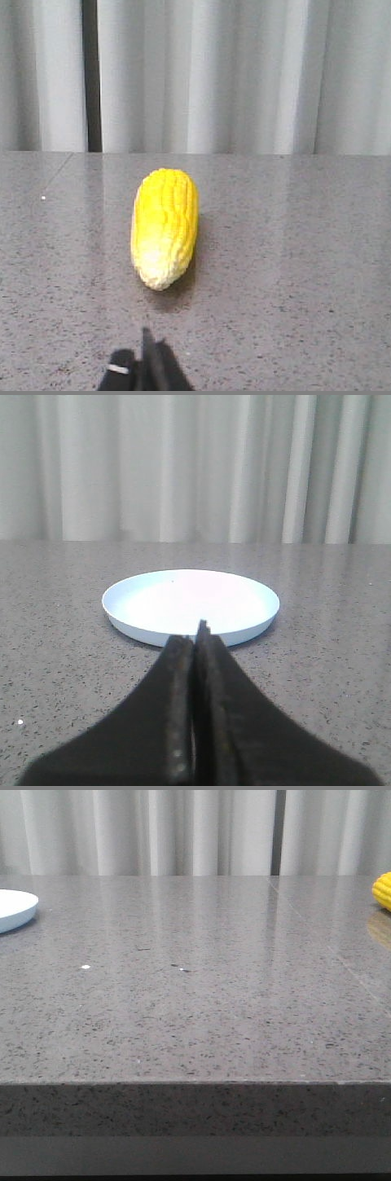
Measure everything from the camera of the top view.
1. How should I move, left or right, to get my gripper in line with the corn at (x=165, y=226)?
right
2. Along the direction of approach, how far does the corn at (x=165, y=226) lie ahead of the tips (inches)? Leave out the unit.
10
